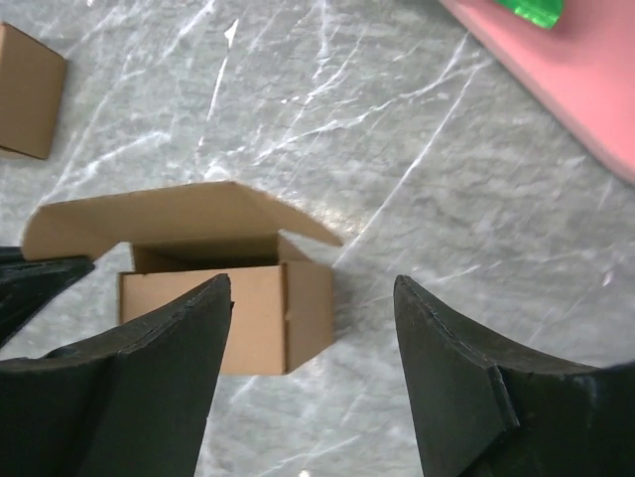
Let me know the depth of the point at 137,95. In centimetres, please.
It's about 37.9 cm away.
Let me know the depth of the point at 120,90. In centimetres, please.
It's about 38.4 cm away.
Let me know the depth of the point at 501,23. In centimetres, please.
It's about 27.1 cm away.
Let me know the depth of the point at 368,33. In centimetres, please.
It's about 32.6 cm away.
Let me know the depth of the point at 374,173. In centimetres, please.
It's about 31.2 cm away.
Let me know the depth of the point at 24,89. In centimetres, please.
It's about 36.8 cm away.
